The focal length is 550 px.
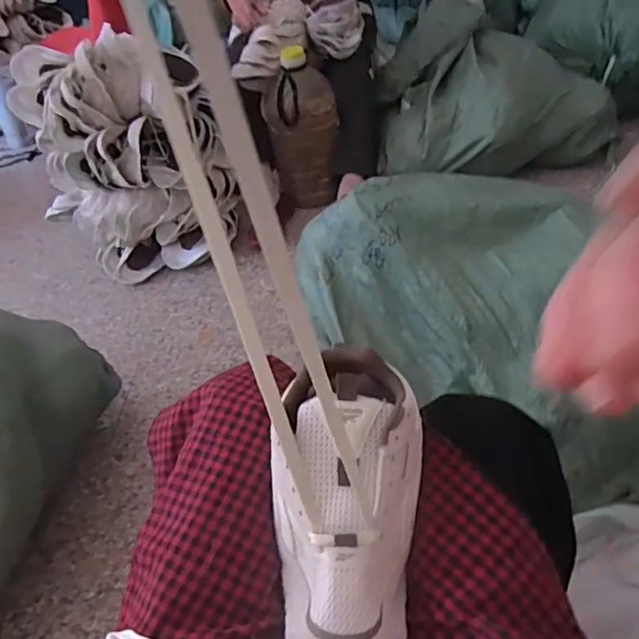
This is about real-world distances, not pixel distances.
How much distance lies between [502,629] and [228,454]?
9.01 inches

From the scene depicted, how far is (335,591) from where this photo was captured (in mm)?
361

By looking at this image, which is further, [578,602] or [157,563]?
[578,602]

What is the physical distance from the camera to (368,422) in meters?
0.404

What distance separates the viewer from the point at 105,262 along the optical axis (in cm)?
140.6

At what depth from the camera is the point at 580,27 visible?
1675mm

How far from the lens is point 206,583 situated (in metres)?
0.393

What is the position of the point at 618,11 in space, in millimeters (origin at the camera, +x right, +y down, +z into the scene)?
(867, -895, 1594)

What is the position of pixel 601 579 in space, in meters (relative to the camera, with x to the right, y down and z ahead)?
(0.402, 0.370, 0.781)

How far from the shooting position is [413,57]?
1603 mm

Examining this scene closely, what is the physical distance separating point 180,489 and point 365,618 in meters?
0.173

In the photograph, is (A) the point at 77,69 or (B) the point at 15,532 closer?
(B) the point at 15,532

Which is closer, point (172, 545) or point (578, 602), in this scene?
point (172, 545)

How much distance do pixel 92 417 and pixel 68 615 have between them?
0.972 feet

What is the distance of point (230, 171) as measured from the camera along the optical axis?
1386 mm

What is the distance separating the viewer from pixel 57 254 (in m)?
1.498

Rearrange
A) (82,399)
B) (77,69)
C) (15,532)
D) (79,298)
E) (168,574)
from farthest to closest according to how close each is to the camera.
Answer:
1. (79,298)
2. (77,69)
3. (82,399)
4. (15,532)
5. (168,574)

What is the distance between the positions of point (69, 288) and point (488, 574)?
1.280 m

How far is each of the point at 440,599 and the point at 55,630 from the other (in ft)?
2.158

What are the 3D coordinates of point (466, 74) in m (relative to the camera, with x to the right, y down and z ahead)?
(0.415, -0.693, 1.556)

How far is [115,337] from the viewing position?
123.3cm

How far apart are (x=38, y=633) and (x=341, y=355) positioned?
668 millimetres

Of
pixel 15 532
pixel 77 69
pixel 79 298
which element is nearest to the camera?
pixel 15 532
